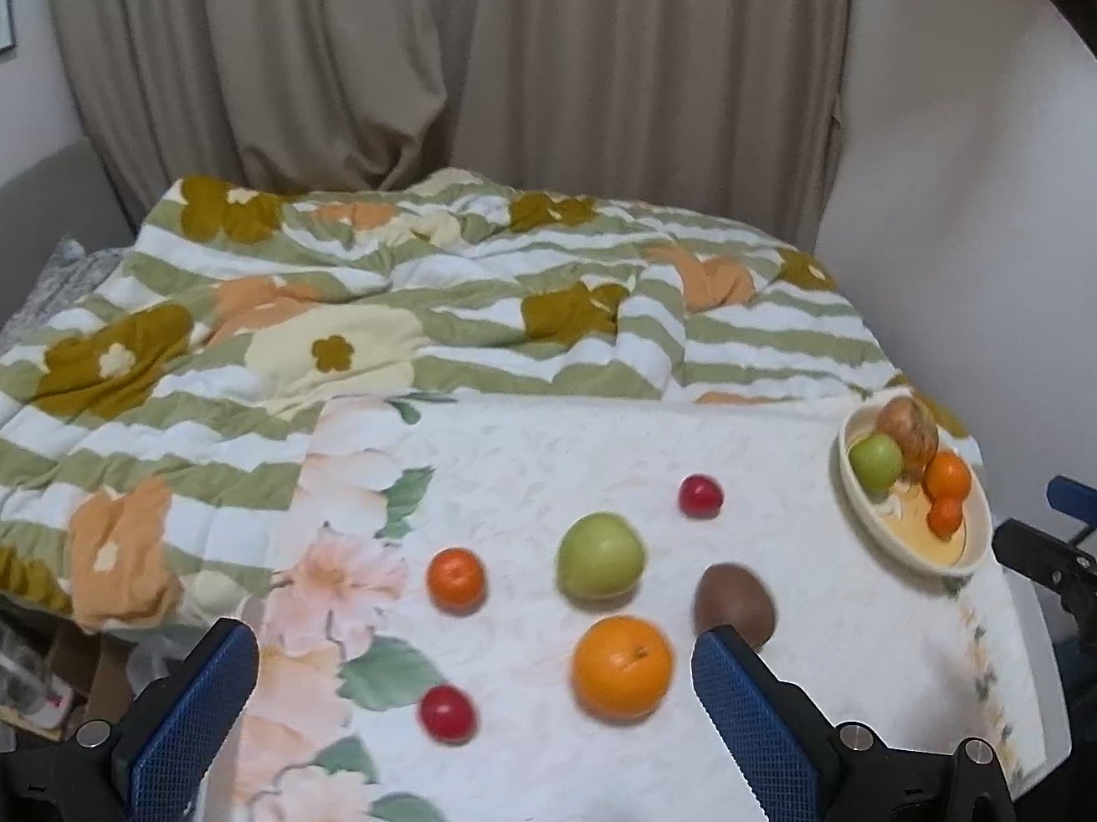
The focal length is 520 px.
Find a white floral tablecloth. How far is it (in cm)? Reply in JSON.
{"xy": [549, 803], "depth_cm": 24.2}
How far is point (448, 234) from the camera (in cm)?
100.7
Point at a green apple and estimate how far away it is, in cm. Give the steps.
Location: (601, 556)
Endpoints: (555, 556), (645, 564)
Apparent size = √((645 - 555)² + (564 - 556)²) = 90 px
Real size ≈ 5.5 cm
Depth = focal length × real size / apparent size = 520 × 5.5 / 90 = 31.8 cm
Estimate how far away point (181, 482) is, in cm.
61.9
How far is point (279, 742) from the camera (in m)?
0.260
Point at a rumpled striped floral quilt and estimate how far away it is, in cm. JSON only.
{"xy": [398, 318], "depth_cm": 77.3}
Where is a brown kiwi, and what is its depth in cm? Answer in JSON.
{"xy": [735, 604], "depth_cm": 27.6}
